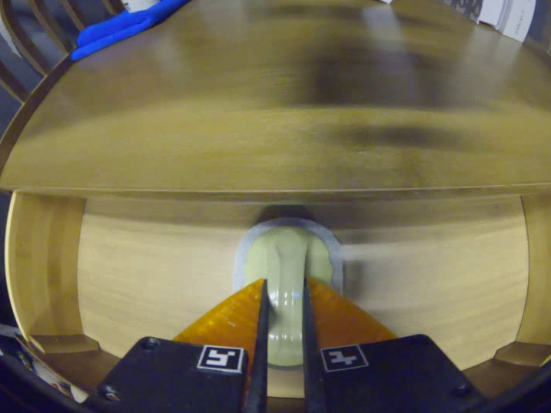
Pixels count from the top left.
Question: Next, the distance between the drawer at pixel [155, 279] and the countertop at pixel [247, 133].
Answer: around 16.9 cm

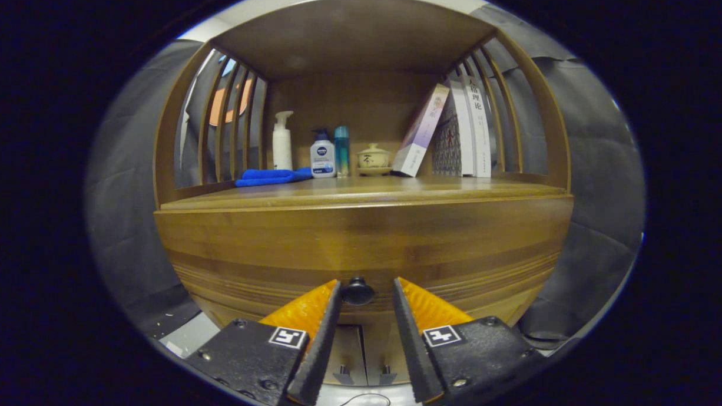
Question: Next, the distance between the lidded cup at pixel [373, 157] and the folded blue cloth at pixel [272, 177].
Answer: around 21.9 cm

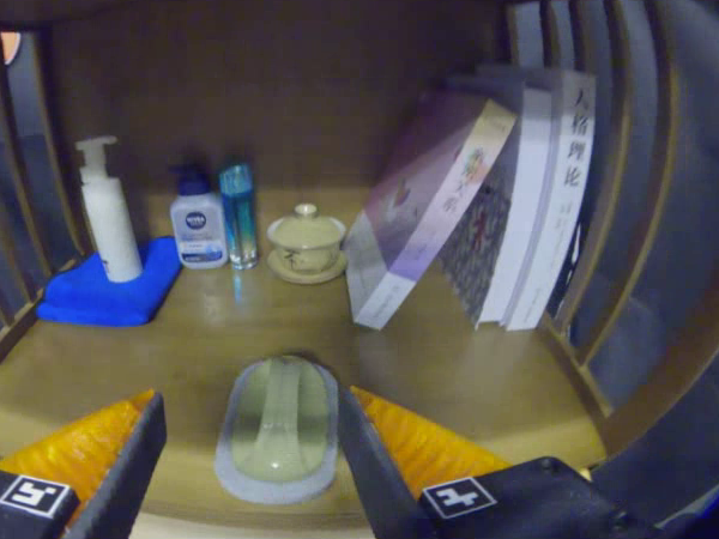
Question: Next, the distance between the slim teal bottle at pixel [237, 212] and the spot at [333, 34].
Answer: around 25.0 cm

